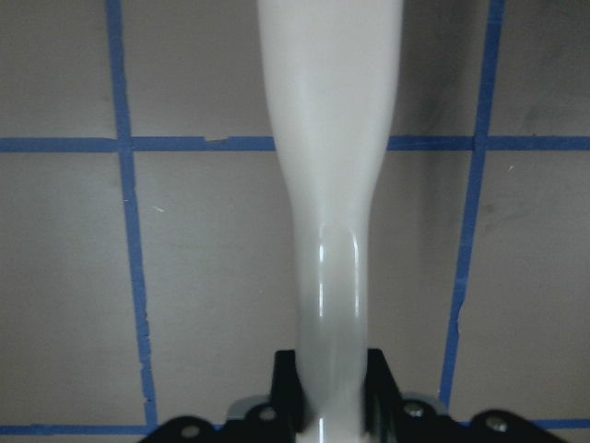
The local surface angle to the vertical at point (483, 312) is 90 degrees.
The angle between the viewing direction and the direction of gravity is 17 degrees.
